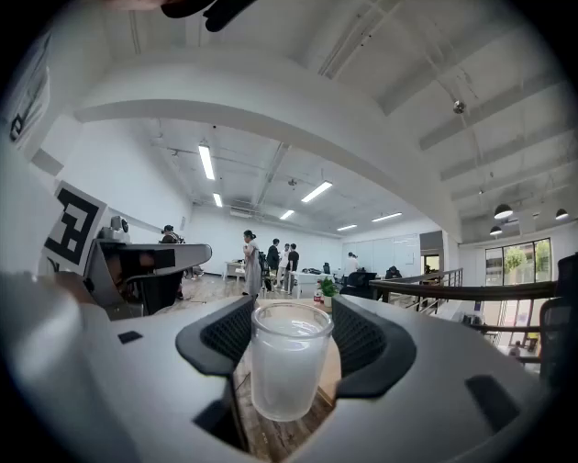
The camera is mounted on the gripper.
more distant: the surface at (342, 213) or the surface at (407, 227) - the surface at (342, 213)
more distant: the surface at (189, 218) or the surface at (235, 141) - the surface at (189, 218)
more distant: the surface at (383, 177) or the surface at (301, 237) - the surface at (301, 237)
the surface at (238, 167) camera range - 3.64 m
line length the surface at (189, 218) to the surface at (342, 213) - 7.43 m
